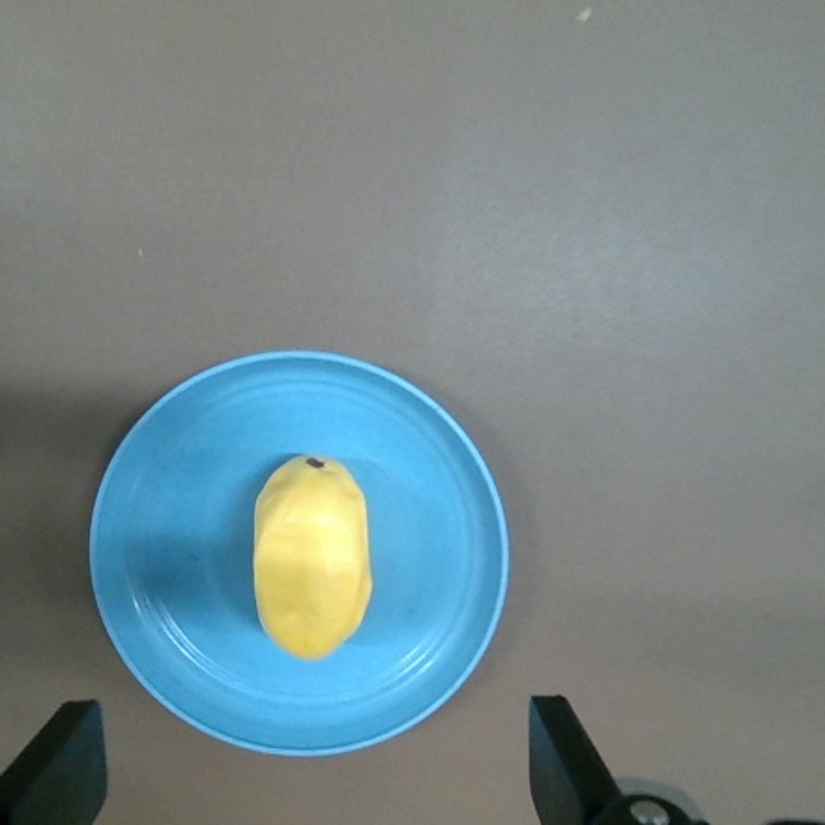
breadth of the plate (mm): 196
the plate depth value (mm): 350
